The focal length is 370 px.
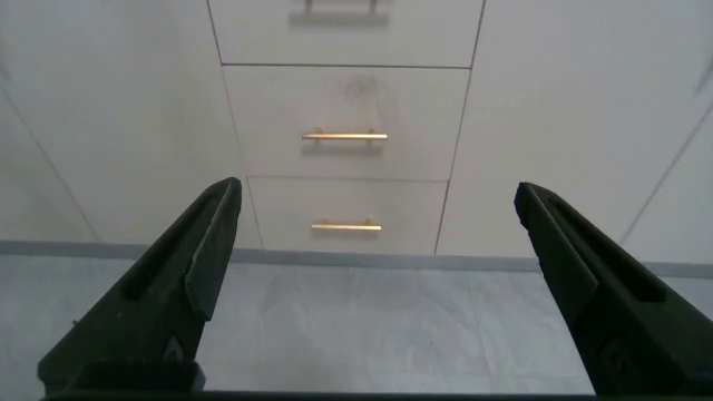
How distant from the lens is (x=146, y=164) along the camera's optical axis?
727mm

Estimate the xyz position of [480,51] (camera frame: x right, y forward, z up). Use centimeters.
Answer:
(19.4, 55.4, 23.0)

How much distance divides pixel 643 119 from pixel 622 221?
25.8cm

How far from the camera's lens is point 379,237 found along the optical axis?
0.823m

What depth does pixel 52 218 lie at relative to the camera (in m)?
0.858

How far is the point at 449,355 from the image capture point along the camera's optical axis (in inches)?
30.42

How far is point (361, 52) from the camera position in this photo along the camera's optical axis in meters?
0.561

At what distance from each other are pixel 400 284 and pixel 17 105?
85.1cm

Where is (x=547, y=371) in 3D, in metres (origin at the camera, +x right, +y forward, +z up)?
(0.400, 0.748, -0.349)

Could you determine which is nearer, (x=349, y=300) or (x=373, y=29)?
(x=373, y=29)

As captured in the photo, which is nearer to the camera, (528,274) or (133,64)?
(133,64)

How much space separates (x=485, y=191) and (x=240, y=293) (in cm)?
61.8

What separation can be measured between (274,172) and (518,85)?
0.459 meters

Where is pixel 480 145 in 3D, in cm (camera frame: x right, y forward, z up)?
(23.0, 66.1, 10.3)

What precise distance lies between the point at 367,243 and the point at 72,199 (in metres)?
0.667

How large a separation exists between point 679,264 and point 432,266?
0.611m

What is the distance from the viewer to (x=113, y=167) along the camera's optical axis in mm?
741

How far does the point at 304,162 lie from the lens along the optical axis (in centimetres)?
69.5

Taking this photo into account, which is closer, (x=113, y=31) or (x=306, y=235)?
(x=113, y=31)

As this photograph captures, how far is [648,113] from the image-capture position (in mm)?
619

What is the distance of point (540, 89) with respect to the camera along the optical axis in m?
0.593
